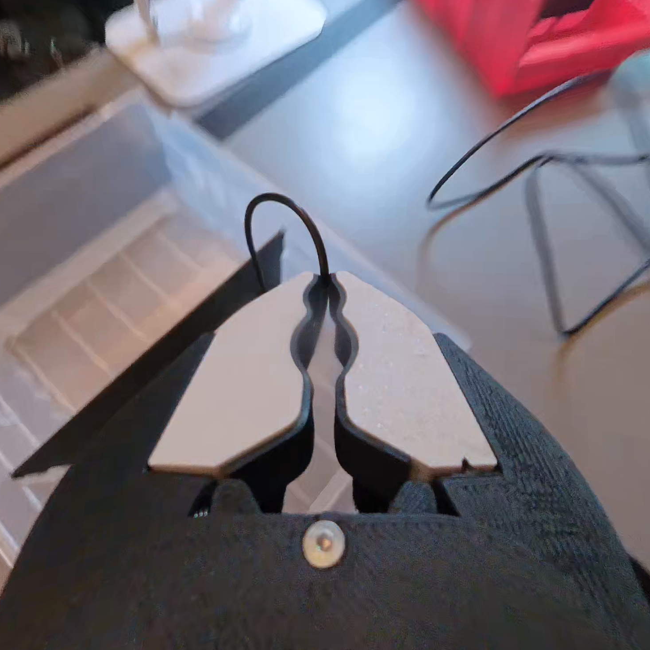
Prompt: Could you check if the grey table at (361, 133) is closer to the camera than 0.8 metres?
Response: yes

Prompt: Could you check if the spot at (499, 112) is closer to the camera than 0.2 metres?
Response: no

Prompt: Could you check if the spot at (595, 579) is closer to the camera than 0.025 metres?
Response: no

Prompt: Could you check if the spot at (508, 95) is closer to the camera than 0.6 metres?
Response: yes

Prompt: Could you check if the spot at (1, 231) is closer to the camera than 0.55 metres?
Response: yes

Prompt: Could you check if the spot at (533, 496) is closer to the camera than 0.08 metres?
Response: yes

